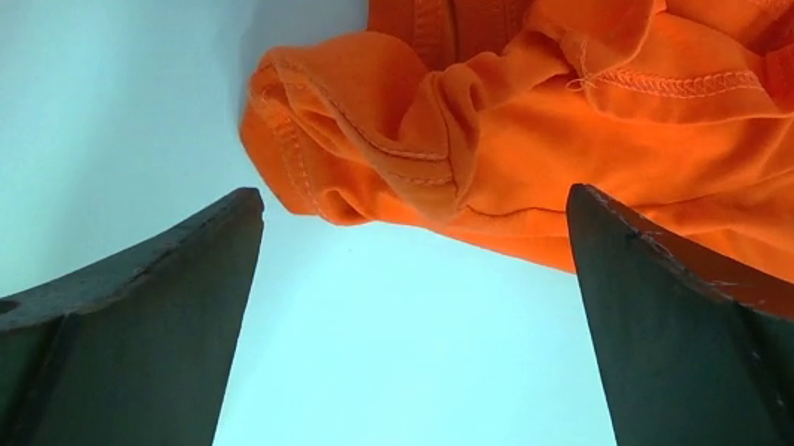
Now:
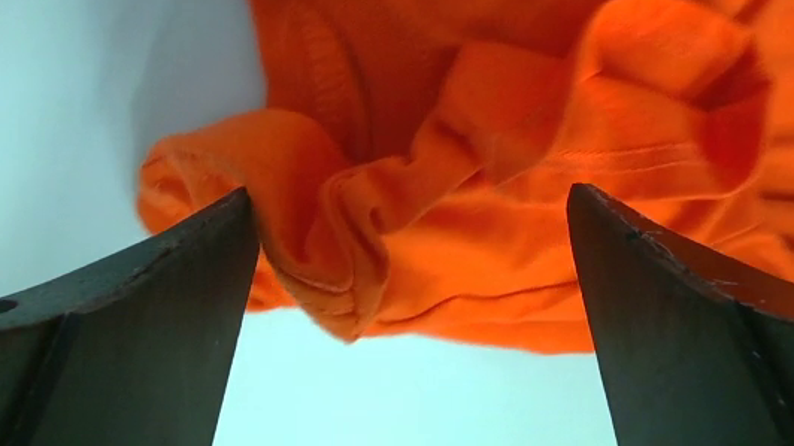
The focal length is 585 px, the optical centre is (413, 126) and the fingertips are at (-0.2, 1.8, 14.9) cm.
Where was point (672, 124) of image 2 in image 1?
[733, 56]
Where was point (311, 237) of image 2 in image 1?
[406, 119]
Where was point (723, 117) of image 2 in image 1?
[777, 57]
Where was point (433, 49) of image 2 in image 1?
out of view
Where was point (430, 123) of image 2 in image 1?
[519, 36]
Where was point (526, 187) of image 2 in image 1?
[604, 99]
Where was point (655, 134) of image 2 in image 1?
[719, 63]
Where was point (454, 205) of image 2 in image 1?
[537, 108]
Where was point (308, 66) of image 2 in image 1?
out of view
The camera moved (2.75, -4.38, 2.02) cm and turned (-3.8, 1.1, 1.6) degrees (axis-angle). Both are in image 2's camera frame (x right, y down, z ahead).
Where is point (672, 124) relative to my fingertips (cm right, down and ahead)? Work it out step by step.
Match in image 1: (733, 56)
Lens distortion: small
Corrected for the turn = (733, 56) rotated by (3.8, -1.1, -1.6) degrees = (719, 8)
Shift in y = 8 − 124 = -116 px
Pixels from centre = 8 − 126 = -118 px
Depth = (focal length × move down − pixels from centre × move ahead) ÷ shift = (585 × (-4.38) − (-118) × 2.02) ÷ (-116) = (-2562.3 − (-238.36)) ÷ (-116) = -2323.94 ÷ (-116) = 20.0 cm
Right of the camera = (x − centre x) × depth ÷ focal length = (672 − 413) × 20.0 ÷ 585 = 8.9 cm
Down from the camera = (y − centre y) × depth ÷ focal length = (124 − 126) × 20.0 ÷ 585 = -0.1 cm
Offset = (right, down, depth) − fingertips = (8.9, -0.1, 20.0) − (-0.2, 1.8, 14.9) = (9.1, -1.9, 5.1) cm
Is that point where the fingertips would close? no
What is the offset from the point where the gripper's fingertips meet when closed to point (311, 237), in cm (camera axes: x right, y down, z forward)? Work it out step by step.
Match in image 1: (406, 119)
Lens distortion: small
Corrected for the turn = (406, 119) rotated by (3.8, -1.1, -1.6) degrees = (394, 80)
Shift in y = 80 − 237 = -157 px
Pixels from centre = 80 − 126 = -46 px
Depth = (focal length × move down − pixels from centre × move ahead) ÷ shift = (585 × (-4.38) − (-46) × 2.02) ÷ (-157) = (-2562.3 − (-92.92)) ÷ (-157) = -2469.38 ÷ (-157) = 15.7 cm
Right of the camera = (x − centre x) × depth ÷ focal length = (311 − 413) × 15.7 ÷ 585 = -2.7 cm
Down from the camera = (y − centre y) × depth ÷ focal length = (237 − 126) × 15.7 ÷ 585 = 3.0 cm
Offset = (right, down, depth) − fingertips = (-2.7, 3.0, 15.7) − (-0.2, 1.8, 14.9) = (-2.5, 1.2, 0.8) cm
Is that point where the fingertips would close? maybe
